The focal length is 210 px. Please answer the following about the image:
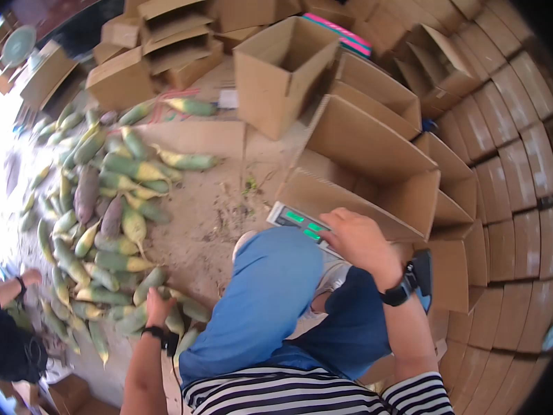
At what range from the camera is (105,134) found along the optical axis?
0.611m

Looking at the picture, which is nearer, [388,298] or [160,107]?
[388,298]

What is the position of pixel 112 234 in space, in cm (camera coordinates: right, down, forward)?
(-51.2, 8.5, 51.7)

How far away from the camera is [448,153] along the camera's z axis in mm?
615

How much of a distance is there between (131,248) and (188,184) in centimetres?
30.2

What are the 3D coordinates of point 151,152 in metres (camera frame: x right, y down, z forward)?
(-0.449, -0.202, 0.657)

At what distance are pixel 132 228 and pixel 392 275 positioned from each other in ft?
2.327

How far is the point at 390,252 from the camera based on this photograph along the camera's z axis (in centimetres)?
28.1

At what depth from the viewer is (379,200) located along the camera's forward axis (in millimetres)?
653

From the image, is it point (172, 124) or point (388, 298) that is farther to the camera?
point (172, 124)

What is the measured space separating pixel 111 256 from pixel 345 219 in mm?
666

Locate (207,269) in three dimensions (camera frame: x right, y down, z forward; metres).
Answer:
(-0.228, 0.209, 0.668)

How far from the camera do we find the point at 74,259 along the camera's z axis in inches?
18.31

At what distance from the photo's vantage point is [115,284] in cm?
48.3

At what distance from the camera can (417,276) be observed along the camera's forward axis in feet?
0.835

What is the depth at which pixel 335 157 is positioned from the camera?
25.52 inches

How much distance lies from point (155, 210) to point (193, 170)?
0.194 meters

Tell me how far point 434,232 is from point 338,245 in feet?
1.846

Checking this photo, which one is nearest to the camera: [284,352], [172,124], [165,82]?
[284,352]

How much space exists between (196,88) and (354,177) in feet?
2.484

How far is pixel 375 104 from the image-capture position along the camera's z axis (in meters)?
0.542

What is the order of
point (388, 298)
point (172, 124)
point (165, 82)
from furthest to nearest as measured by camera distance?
1. point (165, 82)
2. point (172, 124)
3. point (388, 298)
